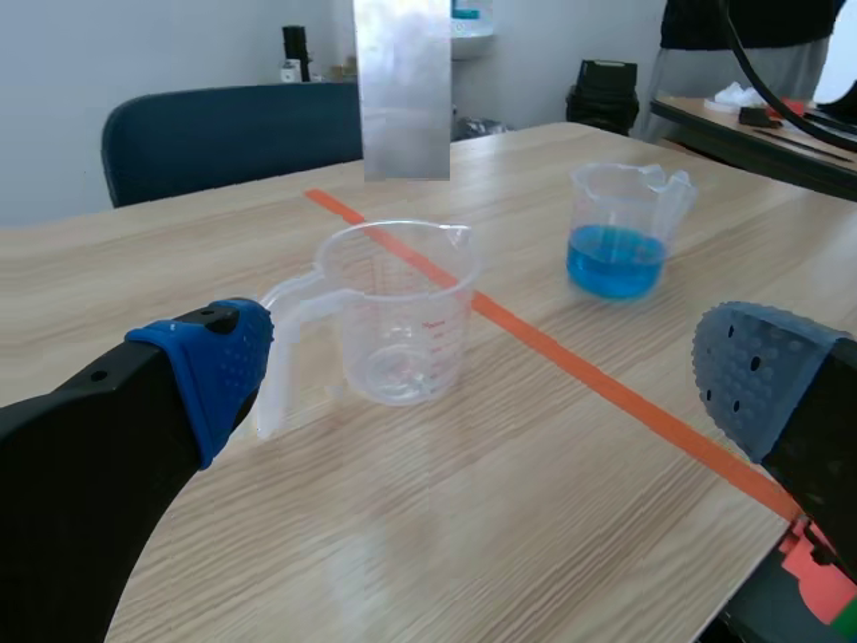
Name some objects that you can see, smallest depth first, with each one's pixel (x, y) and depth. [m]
1. red plastic object: [824, 590]; 0.249 m
2. clear plastic measuring cup: [401, 291]; 0.345 m
3. measuring cup with blue liquid: [627, 219]; 0.391 m
4. dark blue chair: [169, 145]; 0.645 m
5. white tissue: [734, 97]; 0.963 m

